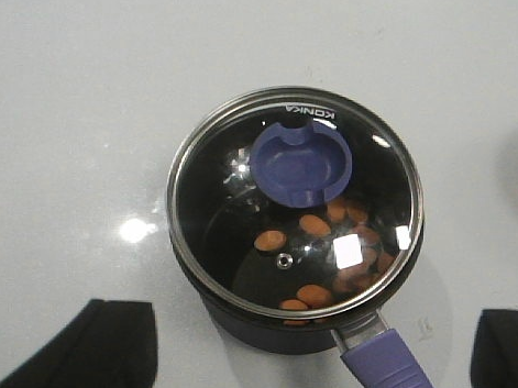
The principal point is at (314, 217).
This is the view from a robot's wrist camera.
- Estimate where the lid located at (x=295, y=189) is relative to the camera in 3D, returning x, y, z in millimeters with axes x right, y down, z forward.
= (-11, -16, 314)
